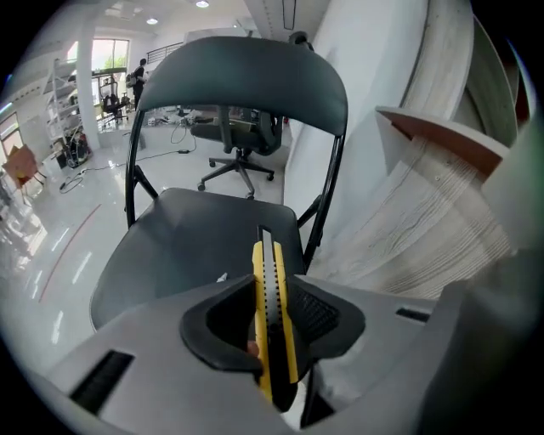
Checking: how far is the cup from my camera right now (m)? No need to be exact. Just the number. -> Can't see any cup
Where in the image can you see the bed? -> Can't see any bed
